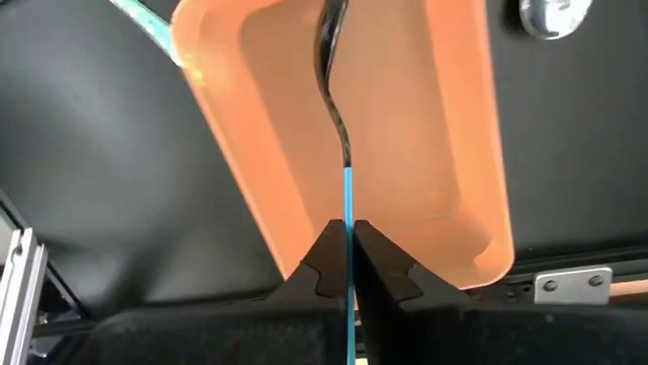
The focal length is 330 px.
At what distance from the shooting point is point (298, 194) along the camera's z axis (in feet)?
0.780

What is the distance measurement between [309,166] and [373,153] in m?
0.045

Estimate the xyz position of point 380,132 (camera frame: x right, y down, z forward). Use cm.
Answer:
(3.6, -3.3, 21.2)

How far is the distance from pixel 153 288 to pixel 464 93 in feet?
0.982

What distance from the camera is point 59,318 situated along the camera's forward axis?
309 millimetres

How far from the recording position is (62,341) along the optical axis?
0.303 m

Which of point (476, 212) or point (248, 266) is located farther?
point (248, 266)

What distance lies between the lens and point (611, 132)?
0.655ft

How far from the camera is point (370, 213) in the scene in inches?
9.31

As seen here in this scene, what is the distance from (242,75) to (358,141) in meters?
0.084

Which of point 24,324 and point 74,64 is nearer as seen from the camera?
point 74,64

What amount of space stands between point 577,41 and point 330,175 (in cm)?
16.2

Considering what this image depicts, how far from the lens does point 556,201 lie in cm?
22.3

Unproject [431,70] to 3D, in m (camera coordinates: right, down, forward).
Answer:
(0.063, -0.066, 0.193)

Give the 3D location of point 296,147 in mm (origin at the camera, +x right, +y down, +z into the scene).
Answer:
(-19, -24, 224)

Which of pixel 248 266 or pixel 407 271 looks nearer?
pixel 407 271

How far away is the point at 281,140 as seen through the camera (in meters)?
0.222

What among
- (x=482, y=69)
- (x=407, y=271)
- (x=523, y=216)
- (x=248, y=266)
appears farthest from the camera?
(x=248, y=266)

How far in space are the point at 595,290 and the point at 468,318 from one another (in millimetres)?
266

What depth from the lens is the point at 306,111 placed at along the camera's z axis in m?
0.211

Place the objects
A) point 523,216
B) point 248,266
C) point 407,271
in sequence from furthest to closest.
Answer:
point 248,266, point 523,216, point 407,271

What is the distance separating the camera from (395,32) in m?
0.186

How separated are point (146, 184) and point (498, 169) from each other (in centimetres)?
24.1
